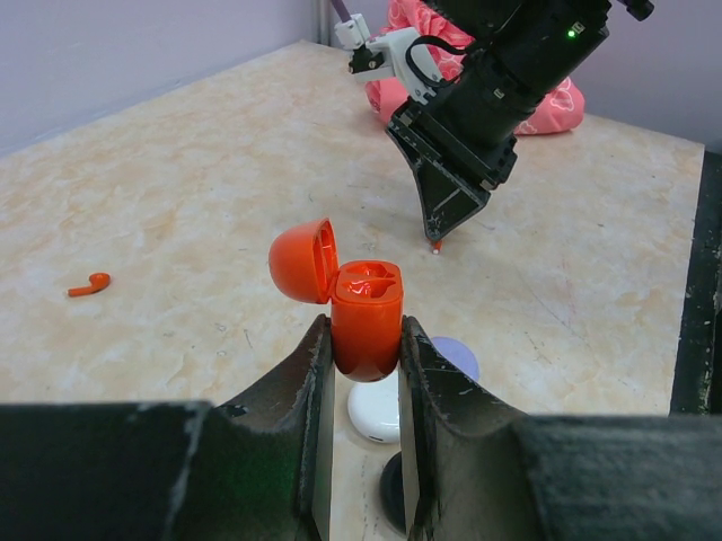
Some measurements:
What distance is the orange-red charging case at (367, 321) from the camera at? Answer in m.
About 0.116 meters
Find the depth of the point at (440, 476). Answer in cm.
About 6.0 centimeters
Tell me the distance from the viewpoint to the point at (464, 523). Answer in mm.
About 59 millimeters
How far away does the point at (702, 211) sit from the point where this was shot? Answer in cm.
About 49.2 centimeters
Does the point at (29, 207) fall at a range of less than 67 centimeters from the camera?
Yes
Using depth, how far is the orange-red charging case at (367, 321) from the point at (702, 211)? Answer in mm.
About 540 millimeters
